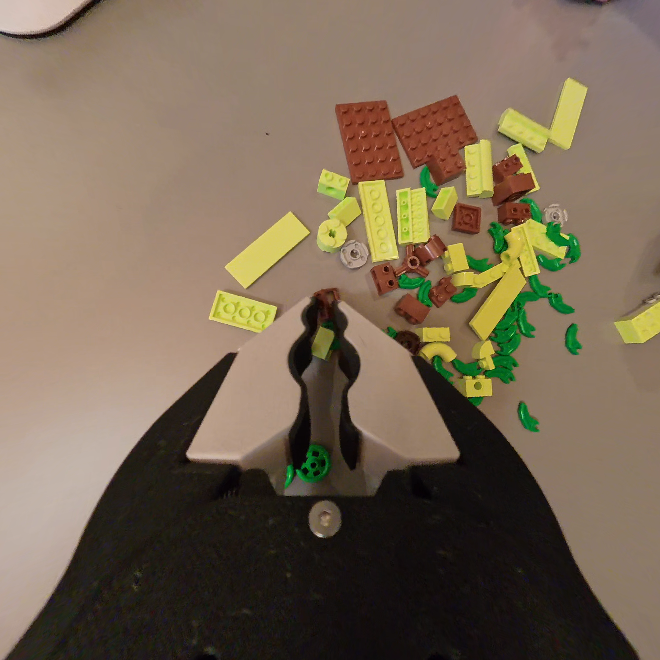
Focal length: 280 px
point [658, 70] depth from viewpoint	8.1 in
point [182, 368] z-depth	5.7 in
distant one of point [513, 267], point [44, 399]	Point [513, 267]
